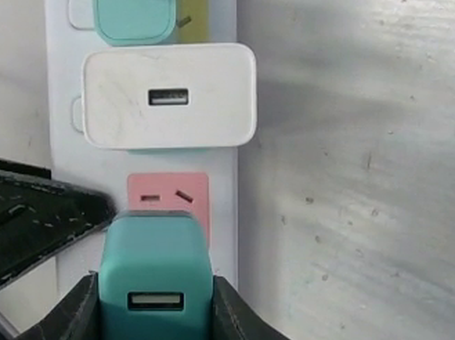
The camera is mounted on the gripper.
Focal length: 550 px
> Zoomed in at the bottom of this image and scrolling up, which of the power strip or the teal two-port plug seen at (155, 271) comes into view first?
The teal two-port plug.
> If the gripper is at the image centre, which way, right or left, must it move in the image to reach the teal two-port plug?
Left.
> To touch the teal two-port plug, would the camera have to travel farther than the power strip is from it?
No.
> Is `depth(the teal two-port plug) - depth(the power strip)` positive or negative?
Negative.
> Where, left or right, would the teal two-port plug be in a top-bottom flipped copy of the picture?
Left.
